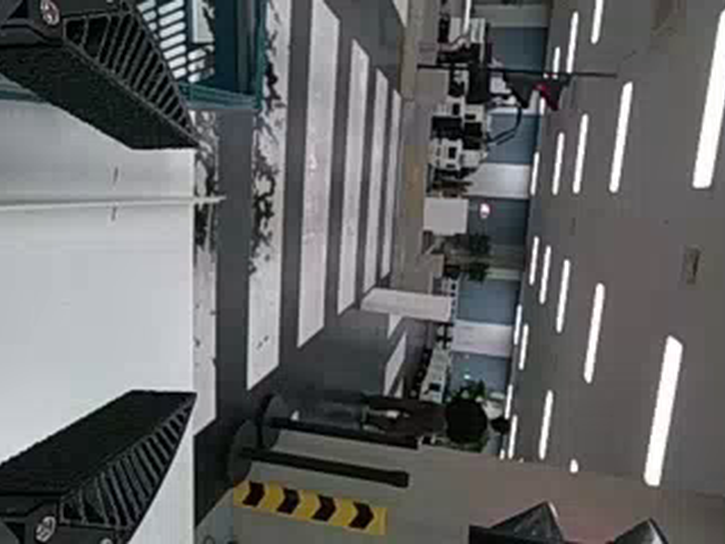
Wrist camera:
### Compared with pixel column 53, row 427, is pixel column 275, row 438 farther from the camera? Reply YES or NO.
YES

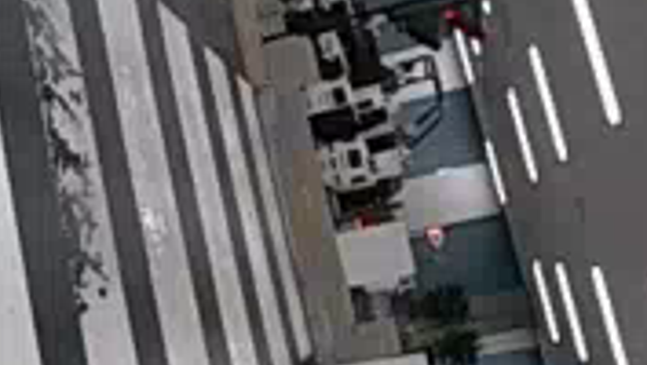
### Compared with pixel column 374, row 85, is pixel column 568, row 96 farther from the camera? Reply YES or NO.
NO

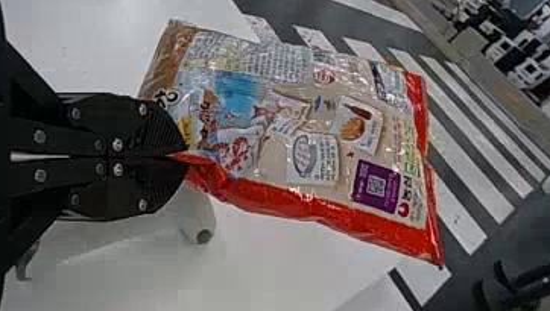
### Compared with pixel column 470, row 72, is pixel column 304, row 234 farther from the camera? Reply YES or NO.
NO

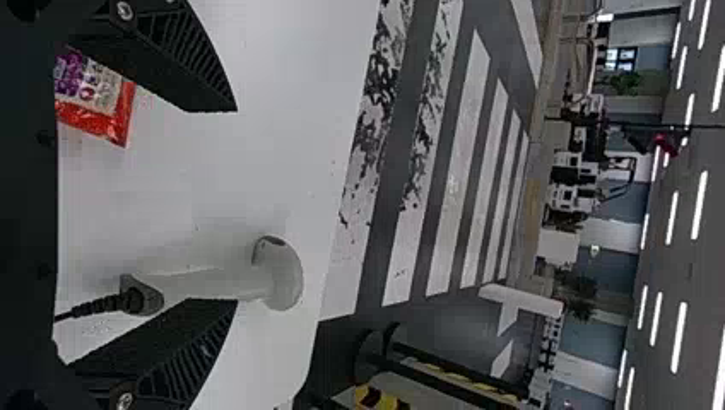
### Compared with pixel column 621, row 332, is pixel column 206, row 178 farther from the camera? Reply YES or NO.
NO

